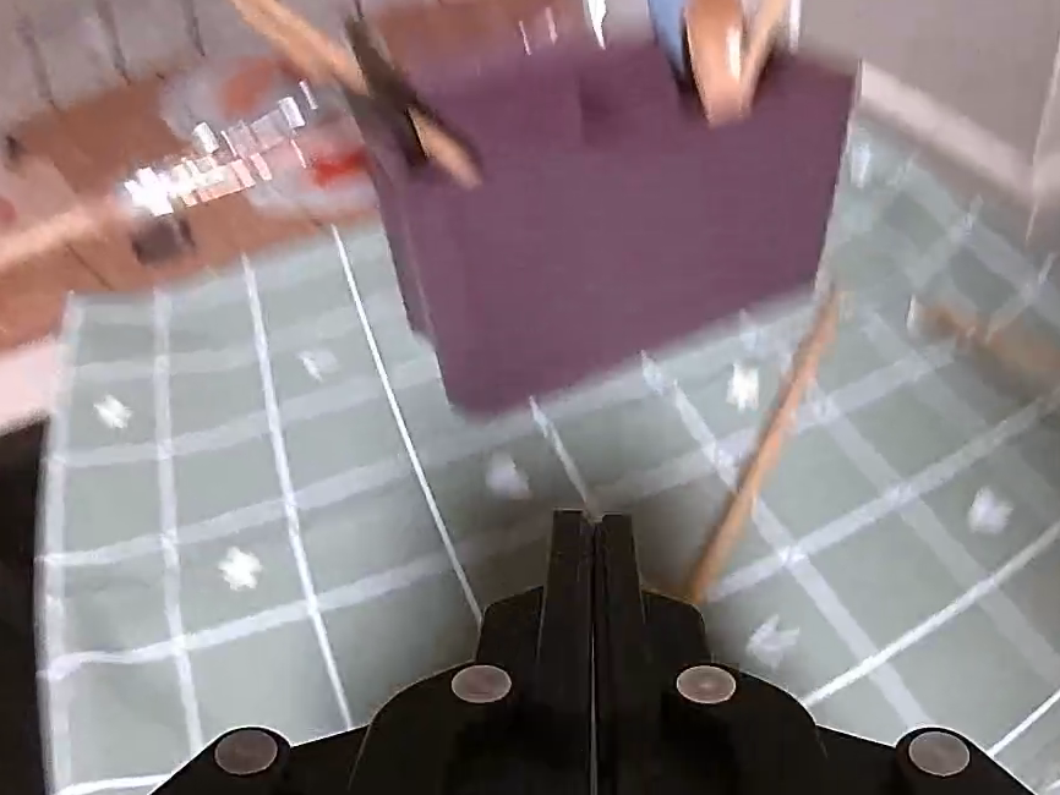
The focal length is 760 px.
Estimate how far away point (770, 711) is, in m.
0.071
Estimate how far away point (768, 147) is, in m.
0.269
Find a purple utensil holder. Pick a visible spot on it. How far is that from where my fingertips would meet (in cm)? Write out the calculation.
Where the fingertips would meet: pixel (585, 533), depth ≈ 13.1 cm
Purple utensil holder: pixel (619, 223), depth ≈ 25.6 cm
Forward = object depth − fingertip depth = 25.6 − 13.1 = 12.5 cm
Right of the fingertips ≈ 1.2 cm
Down from the fingertips ≈ -7.3 cm
Distance = √(forward² + right² + down²) = √(12.5² + 1.2² + (-7.3)²) = 14.5 cm
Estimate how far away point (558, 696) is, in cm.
7.6
